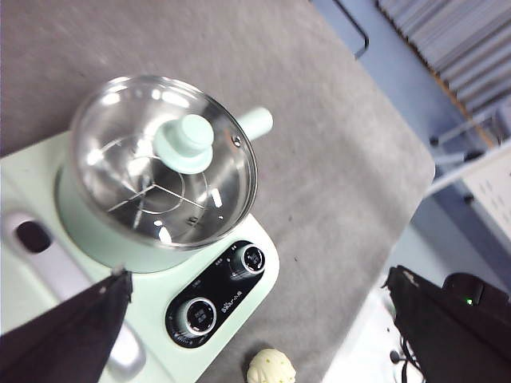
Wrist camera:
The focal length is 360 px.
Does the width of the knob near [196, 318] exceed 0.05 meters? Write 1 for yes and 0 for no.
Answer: 0
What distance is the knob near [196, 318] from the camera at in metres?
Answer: approx. 0.326 meters
